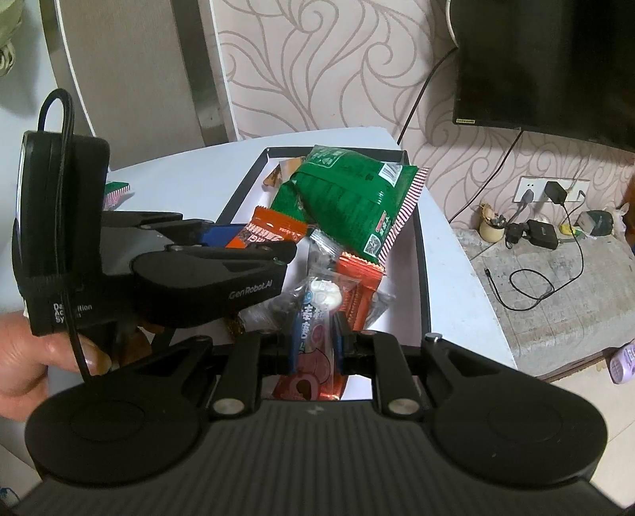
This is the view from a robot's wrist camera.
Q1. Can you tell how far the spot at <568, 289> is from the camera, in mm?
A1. Its depth is about 605 millimetres.

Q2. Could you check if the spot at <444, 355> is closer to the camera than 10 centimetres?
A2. yep

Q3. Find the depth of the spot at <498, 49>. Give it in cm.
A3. I'd say 39.0 centimetres.

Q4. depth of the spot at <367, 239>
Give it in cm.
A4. It's 21.6 centimetres away.

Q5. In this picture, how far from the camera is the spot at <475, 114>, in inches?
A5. 19.4 inches.

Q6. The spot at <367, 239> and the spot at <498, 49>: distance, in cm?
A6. Around 51.8 centimetres.

